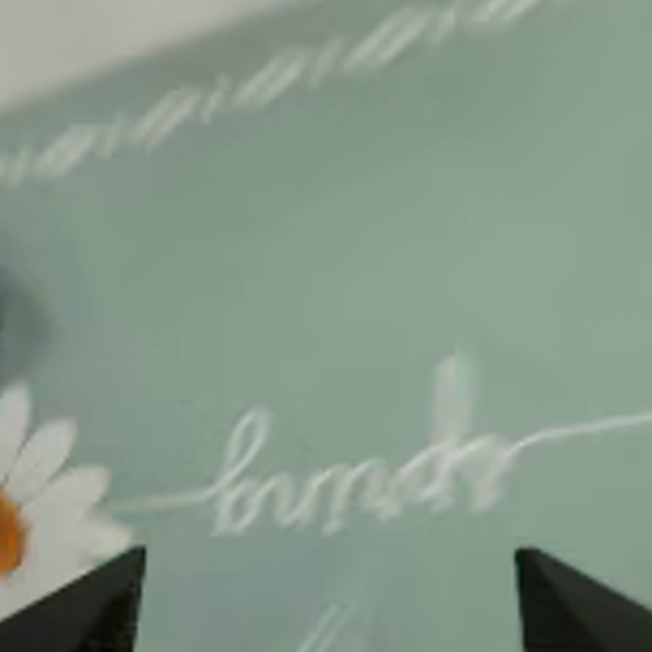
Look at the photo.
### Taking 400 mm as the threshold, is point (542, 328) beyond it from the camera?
Nope.

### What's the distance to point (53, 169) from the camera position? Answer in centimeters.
Roughly 31.4 cm.

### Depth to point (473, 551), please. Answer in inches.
Roughly 11.3 in.

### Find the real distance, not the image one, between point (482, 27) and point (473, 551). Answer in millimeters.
Roughly 146 mm.

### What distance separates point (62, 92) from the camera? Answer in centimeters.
Roughly 30.9 cm.

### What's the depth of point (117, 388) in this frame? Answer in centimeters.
Roughly 31.7 cm.

